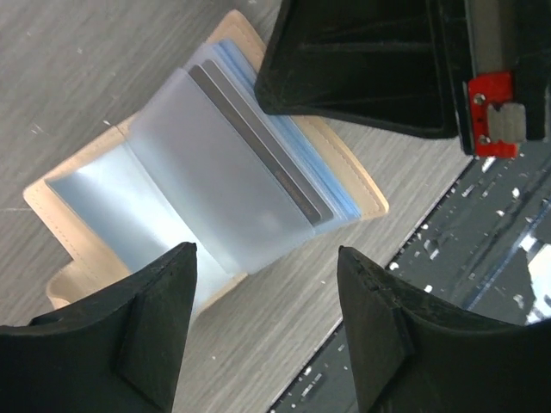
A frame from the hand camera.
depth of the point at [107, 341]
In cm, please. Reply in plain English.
The estimated depth of the point at [107, 341] from the camera is 7 cm.
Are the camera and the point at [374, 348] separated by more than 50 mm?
yep
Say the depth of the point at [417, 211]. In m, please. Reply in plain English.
The z-distance from the camera to the point at [417, 211] is 0.23 m.
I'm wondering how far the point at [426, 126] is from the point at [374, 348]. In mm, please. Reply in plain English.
The distance separating the point at [374, 348] and the point at [426, 126] is roughly 61 mm.
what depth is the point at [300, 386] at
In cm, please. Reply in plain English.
Measured from the camera, the point at [300, 386] is 22 cm away.
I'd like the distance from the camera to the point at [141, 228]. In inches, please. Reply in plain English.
In camera coordinates, the point at [141, 228] has a depth of 7 in.
